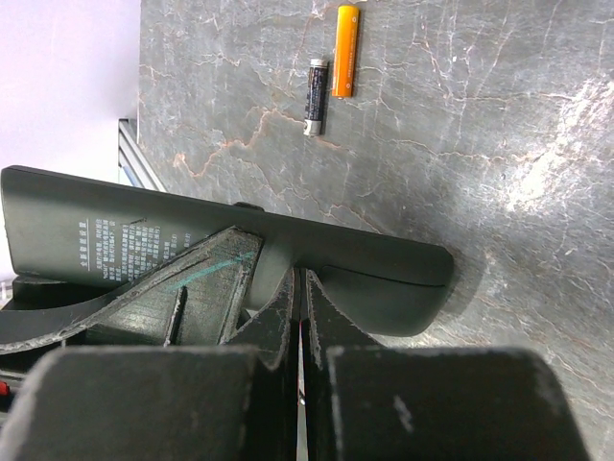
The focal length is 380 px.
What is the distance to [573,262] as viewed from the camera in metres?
0.133

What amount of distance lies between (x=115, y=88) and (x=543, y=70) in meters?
0.541

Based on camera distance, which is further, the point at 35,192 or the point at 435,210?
the point at 435,210

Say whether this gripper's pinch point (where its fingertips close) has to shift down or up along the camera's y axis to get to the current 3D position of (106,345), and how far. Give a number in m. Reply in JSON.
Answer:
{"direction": "down", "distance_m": 0.030}

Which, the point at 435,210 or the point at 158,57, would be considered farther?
the point at 158,57

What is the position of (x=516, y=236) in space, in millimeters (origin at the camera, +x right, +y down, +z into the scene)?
(83, 2, 147)

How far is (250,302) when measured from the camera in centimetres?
15.3

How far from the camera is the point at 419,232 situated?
0.182 metres

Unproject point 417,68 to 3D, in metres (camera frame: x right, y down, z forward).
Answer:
(0.051, -0.073, 0.168)

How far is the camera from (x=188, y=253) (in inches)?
5.55

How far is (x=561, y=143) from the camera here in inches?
5.12

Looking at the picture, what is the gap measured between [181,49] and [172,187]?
5.93 inches

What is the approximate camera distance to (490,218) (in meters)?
0.154

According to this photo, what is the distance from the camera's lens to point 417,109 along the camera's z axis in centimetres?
17.1

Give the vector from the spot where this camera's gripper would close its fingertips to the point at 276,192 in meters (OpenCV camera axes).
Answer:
(-0.018, -0.046, 0.121)

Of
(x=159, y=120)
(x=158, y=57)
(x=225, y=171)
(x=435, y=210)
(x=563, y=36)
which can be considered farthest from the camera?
(x=159, y=120)

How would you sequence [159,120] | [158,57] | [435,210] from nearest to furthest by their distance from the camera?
[435,210], [158,57], [159,120]

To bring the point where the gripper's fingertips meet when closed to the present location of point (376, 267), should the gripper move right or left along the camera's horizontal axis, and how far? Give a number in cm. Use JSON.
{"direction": "right", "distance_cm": 3.1}

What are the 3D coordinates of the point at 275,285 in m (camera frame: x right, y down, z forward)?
(-0.010, 0.018, 0.124)

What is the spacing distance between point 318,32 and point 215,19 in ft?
0.421

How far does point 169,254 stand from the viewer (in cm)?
14.4

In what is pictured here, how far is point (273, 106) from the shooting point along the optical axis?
25.6cm

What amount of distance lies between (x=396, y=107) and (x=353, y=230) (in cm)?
6.7

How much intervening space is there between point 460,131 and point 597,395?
0.144 metres

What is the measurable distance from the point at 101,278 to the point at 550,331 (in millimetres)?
178

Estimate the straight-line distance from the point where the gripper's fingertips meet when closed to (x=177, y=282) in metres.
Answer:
0.047

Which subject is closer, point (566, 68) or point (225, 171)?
point (566, 68)
